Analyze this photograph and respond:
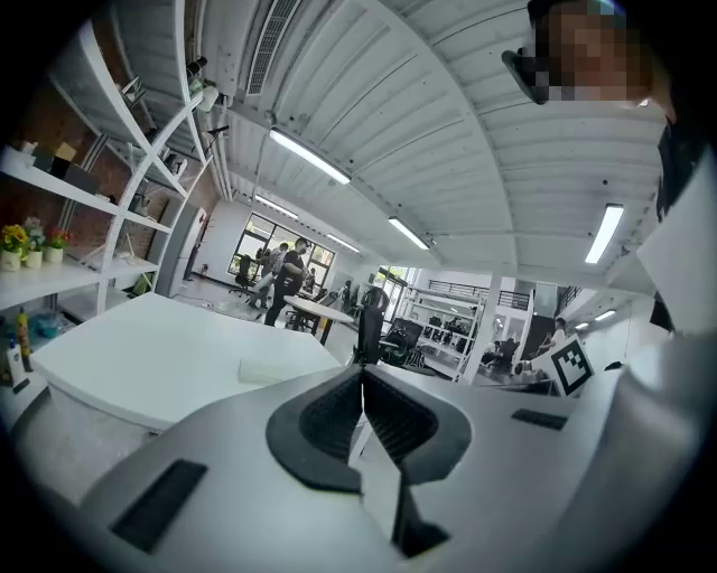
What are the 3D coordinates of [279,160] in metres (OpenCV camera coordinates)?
(-1.480, -2.284, 2.543)

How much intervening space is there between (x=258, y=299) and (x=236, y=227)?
2.721m

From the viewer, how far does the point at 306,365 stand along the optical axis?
0.543 metres

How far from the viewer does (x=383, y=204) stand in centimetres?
295.4

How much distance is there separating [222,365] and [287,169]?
3629mm

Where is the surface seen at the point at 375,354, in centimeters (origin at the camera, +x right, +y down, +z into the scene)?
(10.3, 44.9, 102.6)

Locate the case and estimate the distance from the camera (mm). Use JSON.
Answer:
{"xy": [270, 368], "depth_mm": 415}

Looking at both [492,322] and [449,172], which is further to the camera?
[492,322]

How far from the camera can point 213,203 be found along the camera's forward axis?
366.2 centimetres

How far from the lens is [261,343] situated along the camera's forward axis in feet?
1.866

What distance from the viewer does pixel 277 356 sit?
0.523 meters

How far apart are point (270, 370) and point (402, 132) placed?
2379mm

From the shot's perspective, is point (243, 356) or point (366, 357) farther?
point (366, 357)

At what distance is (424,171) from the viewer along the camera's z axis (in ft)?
6.495

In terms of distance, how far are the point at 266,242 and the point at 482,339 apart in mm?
6538

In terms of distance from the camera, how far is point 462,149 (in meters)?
1.419

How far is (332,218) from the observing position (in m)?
4.332

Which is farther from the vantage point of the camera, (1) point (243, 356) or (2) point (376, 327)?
(2) point (376, 327)
